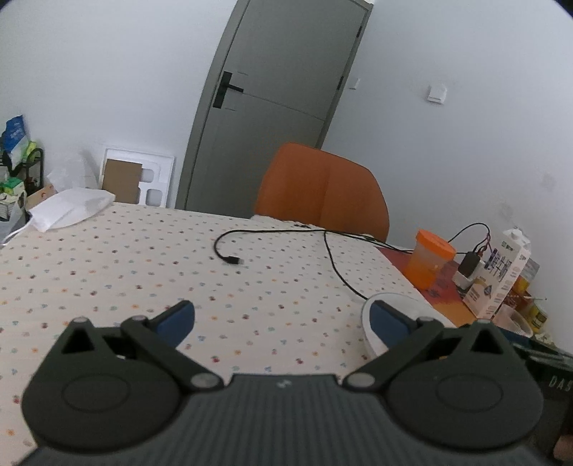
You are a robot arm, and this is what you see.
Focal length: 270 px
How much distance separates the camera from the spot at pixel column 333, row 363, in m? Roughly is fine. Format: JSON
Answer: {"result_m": 0.27}
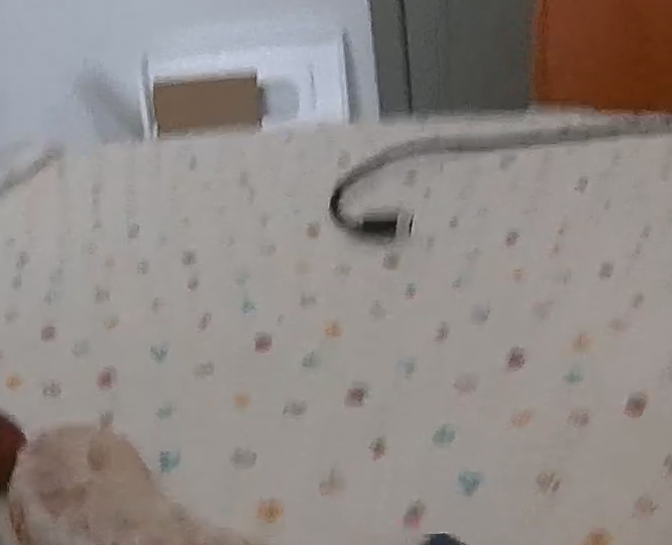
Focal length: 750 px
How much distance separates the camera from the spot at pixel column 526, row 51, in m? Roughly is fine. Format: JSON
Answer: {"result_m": 1.57}
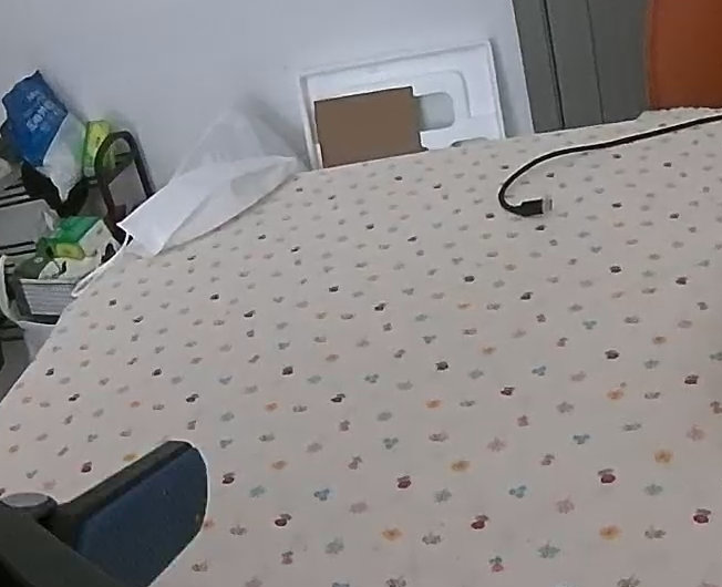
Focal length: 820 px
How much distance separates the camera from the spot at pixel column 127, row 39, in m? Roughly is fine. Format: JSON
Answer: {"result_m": 1.92}
